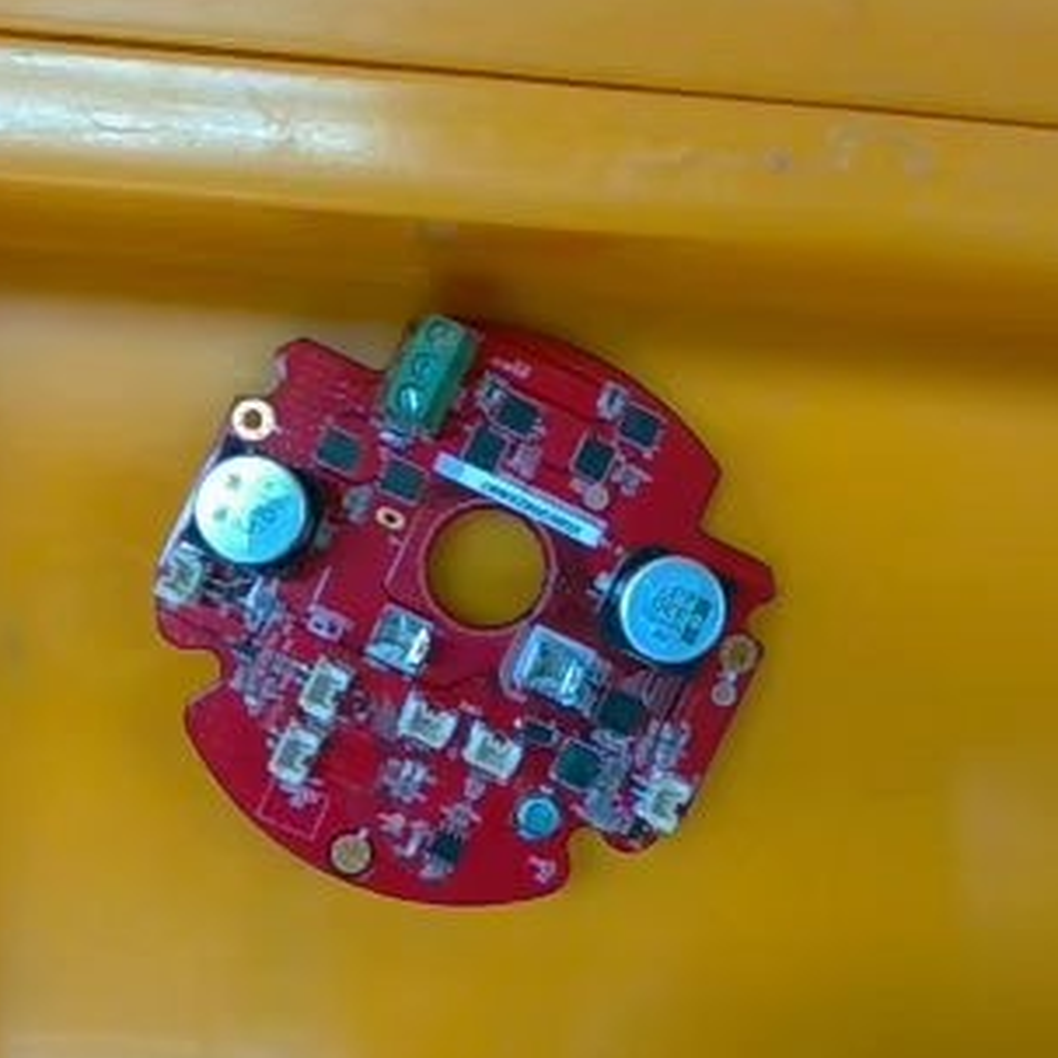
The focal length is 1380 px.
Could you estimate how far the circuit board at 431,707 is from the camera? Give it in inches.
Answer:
Looks like 8.4 in.
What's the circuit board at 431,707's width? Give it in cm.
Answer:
Best guess: 9.0 cm.
